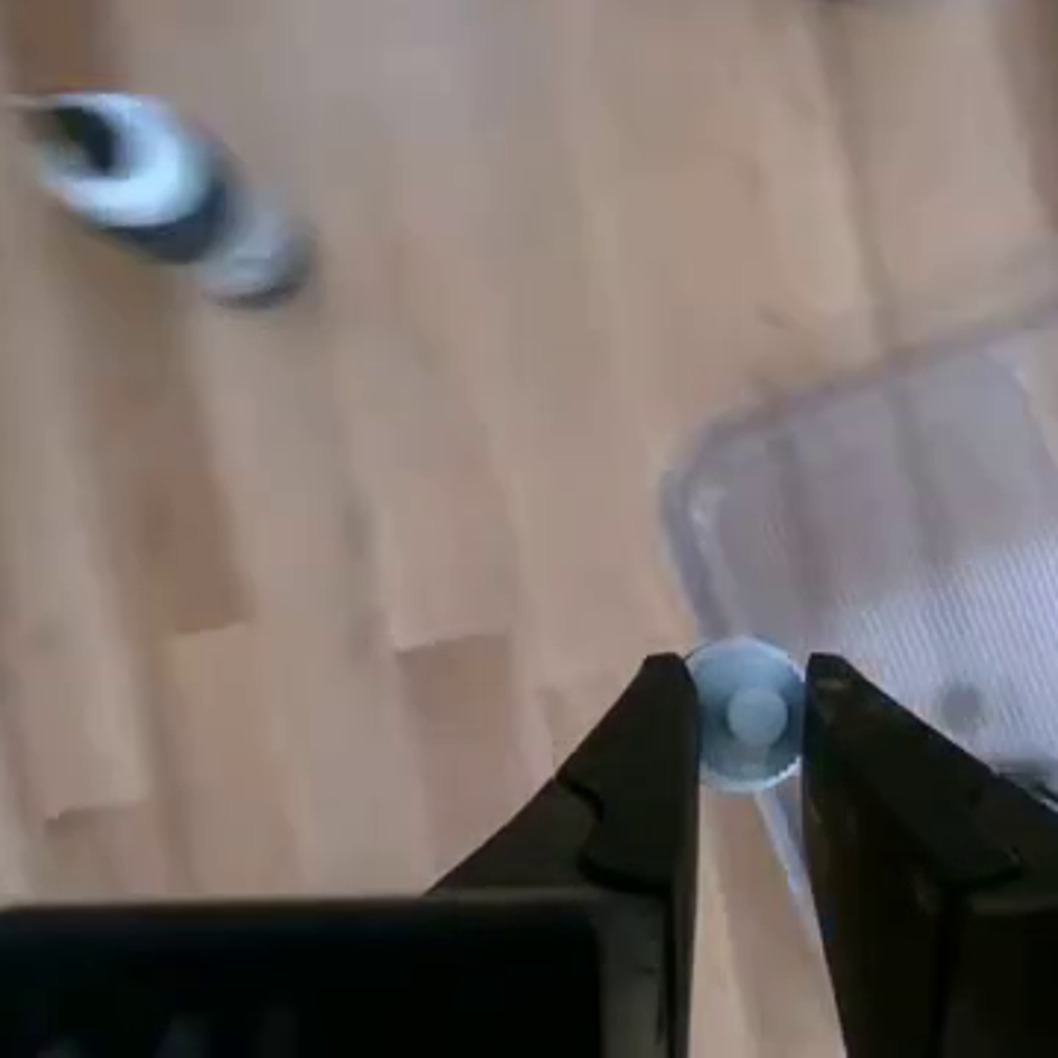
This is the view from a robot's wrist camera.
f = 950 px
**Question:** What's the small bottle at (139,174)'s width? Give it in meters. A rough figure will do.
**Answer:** 0.03

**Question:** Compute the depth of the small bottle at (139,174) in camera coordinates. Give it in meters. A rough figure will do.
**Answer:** 0.22

